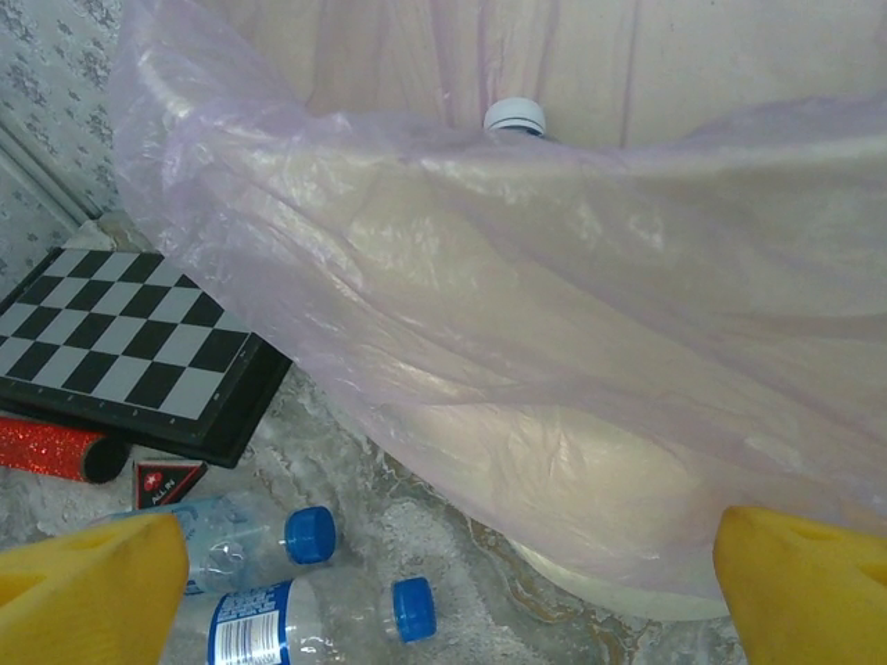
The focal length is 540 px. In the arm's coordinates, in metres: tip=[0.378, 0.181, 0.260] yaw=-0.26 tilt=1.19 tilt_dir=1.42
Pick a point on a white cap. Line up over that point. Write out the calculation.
White cap: at (514, 115)
Spot straight below the gripper: below the picture
Error right in the picture: about 0.026 m
Error up in the picture: about 0.220 m
Picture right, in the arm's axes = (cos(yaw), sin(yaw)) = (cos(-0.26), sin(-0.26)) = (0.966, -0.257)
Picture up, in the arm's axes = (-sin(yaw), cos(yaw)) = (0.257, 0.966)
Move = error right * picture right + error up * picture up = 0.026 * (0.966, -0.257) + 0.220 * (0.257, 0.966) = (0.082, 0.206) m
New position = tip + move = (0.378, 0.181) + (0.082, 0.206) = (0.460, 0.387) m
Distance to move = sqrt(0.082^2 + 0.206^2) = 0.222 m
Already lined up (within 0.02 m)? 0.222 >= 0.02, so no
